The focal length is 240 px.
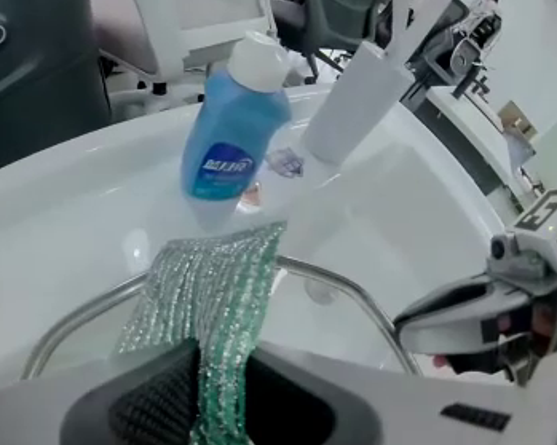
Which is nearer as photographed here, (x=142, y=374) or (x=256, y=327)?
(x=142, y=374)

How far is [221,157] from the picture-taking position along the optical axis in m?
0.139

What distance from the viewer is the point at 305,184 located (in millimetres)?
235

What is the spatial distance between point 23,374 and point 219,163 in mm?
171

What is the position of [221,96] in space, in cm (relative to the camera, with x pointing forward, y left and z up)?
(10.8, 2.6, 6.2)

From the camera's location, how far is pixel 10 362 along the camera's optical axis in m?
0.069

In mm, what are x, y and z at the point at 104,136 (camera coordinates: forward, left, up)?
(134, 118, 63)

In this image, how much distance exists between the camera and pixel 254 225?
0.621 feet

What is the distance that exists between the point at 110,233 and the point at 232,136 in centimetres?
10.0

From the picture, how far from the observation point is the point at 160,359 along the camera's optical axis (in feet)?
0.234

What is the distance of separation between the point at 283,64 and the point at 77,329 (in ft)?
0.598

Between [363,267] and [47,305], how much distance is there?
1.414ft

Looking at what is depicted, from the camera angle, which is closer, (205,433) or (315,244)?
(205,433)

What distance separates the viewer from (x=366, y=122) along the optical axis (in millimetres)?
224

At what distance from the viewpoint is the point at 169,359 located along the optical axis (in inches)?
2.88

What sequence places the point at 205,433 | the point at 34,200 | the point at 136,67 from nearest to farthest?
the point at 205,433 → the point at 34,200 → the point at 136,67

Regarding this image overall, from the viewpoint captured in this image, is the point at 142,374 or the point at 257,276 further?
the point at 257,276

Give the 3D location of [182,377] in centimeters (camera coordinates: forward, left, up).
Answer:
(7.6, 3.3, -5.9)

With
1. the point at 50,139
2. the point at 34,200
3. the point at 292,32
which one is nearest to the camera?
the point at 34,200

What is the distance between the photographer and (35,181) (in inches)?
4.08

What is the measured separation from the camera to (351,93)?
20.7cm

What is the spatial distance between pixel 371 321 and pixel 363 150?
205 millimetres

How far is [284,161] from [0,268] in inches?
9.64
